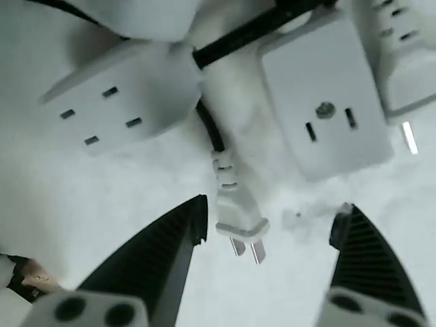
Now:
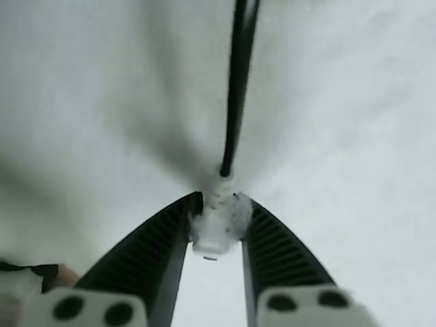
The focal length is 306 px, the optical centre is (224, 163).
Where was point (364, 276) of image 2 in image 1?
[260, 316]
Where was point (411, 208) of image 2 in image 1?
[300, 281]
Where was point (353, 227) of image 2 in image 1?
[256, 283]
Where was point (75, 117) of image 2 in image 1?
[59, 161]
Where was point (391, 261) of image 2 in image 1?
[281, 312]
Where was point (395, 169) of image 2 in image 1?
[292, 255]
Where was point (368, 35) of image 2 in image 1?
[284, 170]
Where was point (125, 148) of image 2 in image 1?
[93, 190]
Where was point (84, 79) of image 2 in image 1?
[71, 140]
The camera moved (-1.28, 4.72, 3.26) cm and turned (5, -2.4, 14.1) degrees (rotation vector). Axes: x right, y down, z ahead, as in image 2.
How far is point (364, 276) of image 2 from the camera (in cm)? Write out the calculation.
Match in image 1: (260, 316)
Lens distortion: small
With the camera's turn undone = (260, 316) rotated by (-5, 2.4, -14.1) degrees = (317, 336)
Parallax in y = 336 - 276 = 60 px
Pixels from centre = 336 - 163 = 173 px
Depth = (focal length × move down - pixels from centre × move ahead) / parallax = (306 × 4.72 - 173 × 3.26) / 60 = (1444.32 - 563.98) / 60 = 880.34 / 60 = 14.7 cm
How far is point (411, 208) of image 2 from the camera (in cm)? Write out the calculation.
Match in image 1: (300, 281)
Lens distortion: small
With the camera's turn undone = (300, 281) rotated by (-5, 2.4, -14.1) degrees = (348, 289)
Parallax in y = 289 - 208 = 81 px
Pixels from centre = 289 - 163 = 126 px
Depth = (focal length × move down - pixels from centre × move ahead) / parallax = (306 × 4.72 - 126 × 3.26) / 81 = (1444.32 - 410.76) / 81 = 1033.56 / 81 = 12.8 cm
